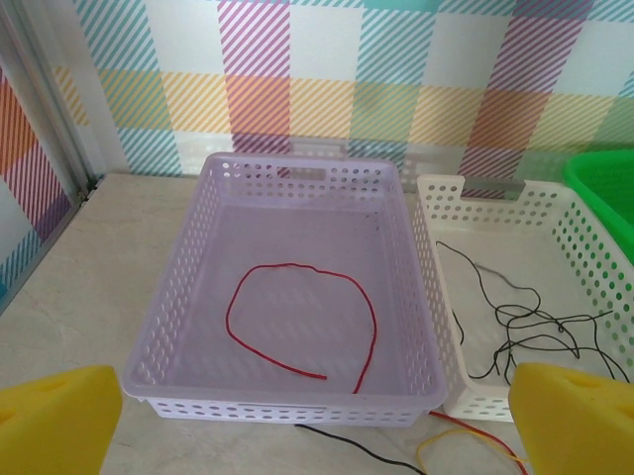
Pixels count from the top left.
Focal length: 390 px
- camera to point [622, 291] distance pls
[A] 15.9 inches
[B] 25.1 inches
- A
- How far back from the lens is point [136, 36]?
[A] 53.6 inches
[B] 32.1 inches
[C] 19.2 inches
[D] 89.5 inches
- C
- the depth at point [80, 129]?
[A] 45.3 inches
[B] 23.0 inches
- B
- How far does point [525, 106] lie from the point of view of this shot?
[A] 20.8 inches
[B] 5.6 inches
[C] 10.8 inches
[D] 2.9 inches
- A
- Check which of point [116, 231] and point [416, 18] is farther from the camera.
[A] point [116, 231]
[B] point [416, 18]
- A
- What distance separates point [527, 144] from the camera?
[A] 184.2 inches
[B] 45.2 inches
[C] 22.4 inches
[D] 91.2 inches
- C
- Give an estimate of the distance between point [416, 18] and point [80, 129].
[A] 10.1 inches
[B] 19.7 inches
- B
